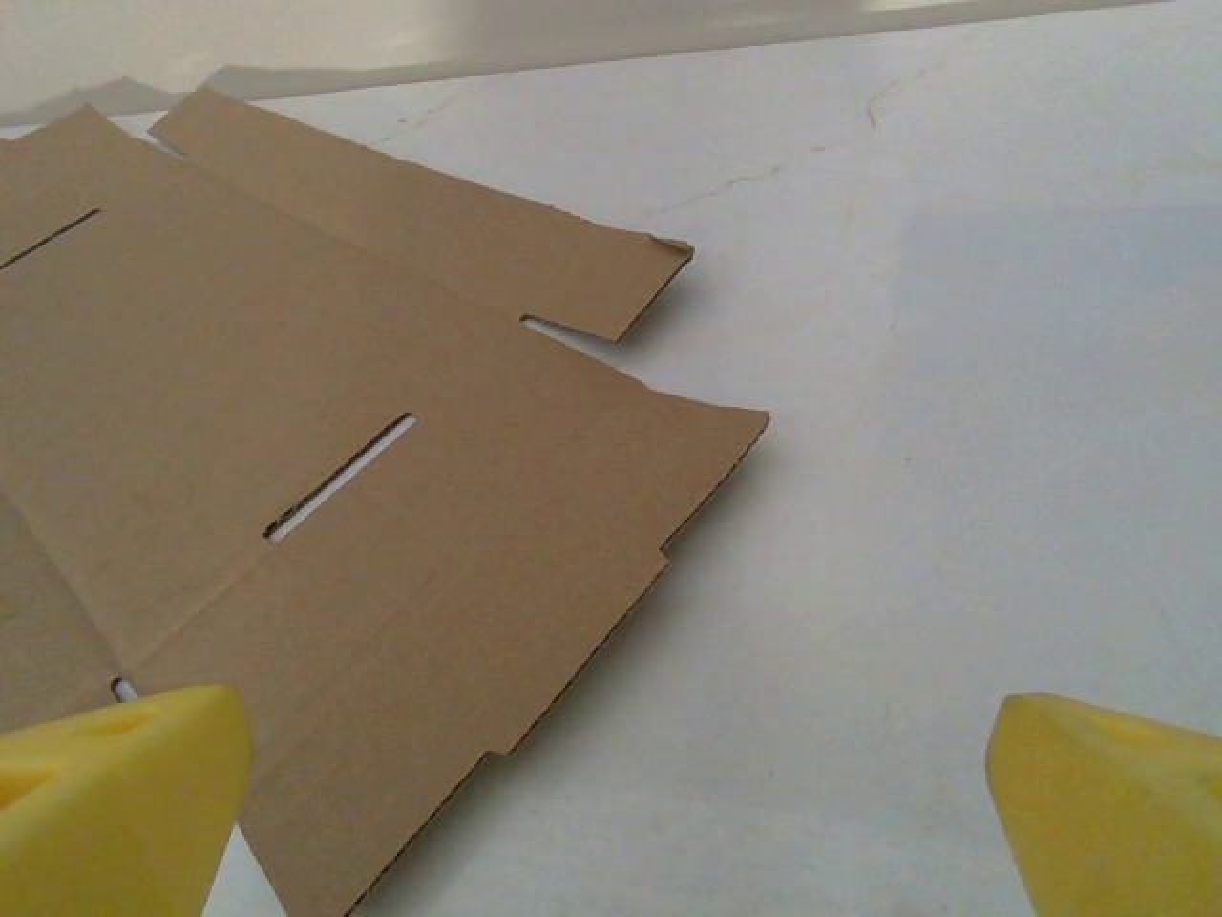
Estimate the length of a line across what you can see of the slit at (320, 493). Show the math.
Real size ≈ 5.8 cm
Edges: (267, 539), (412, 415)
Size in the image = √((412 - 267)² + (539 - 415)²) = 191 px
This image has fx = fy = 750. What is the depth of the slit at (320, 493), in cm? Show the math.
Distance = focal length · real size / size in the image = 750 · 5.8 / 191 = 22.8 cm
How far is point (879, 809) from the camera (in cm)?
14.6
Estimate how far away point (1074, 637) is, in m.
0.16
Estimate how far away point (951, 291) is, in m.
0.23
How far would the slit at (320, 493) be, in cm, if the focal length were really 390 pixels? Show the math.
Distance = focal length · real size / size in the image = 390 · 5.8 / 191 = 11.8 cm
